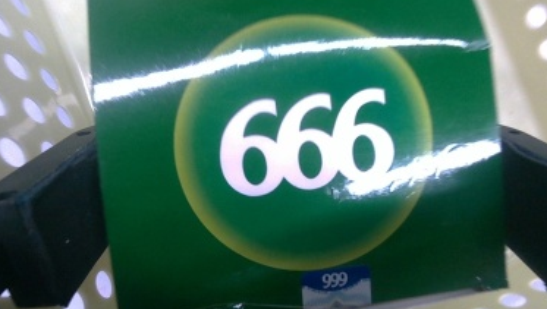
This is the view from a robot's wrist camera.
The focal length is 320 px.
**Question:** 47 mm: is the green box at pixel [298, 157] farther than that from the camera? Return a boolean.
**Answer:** True

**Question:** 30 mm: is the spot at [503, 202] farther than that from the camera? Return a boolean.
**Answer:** True

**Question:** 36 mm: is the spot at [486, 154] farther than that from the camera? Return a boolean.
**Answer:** True

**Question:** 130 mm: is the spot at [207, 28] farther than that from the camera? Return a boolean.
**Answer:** False

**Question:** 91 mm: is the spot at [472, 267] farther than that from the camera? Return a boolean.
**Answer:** False

